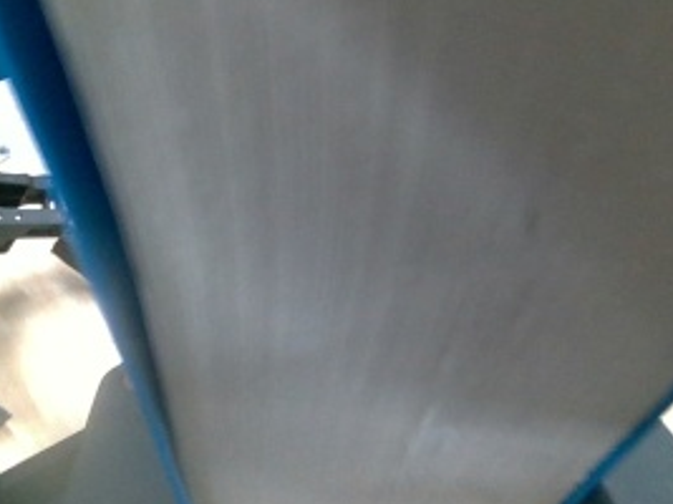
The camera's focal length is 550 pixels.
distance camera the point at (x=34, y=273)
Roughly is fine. About 34cm.
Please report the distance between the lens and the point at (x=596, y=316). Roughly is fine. Depth: 5cm.
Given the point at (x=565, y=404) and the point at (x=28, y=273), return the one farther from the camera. I think the point at (x=28, y=273).
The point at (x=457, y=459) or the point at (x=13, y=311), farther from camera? The point at (x=13, y=311) is more distant.
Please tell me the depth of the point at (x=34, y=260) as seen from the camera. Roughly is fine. About 34cm from the camera.
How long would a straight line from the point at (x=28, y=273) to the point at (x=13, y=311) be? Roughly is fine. ~3cm
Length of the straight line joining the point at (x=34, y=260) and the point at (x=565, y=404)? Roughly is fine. The distance is about 36cm.
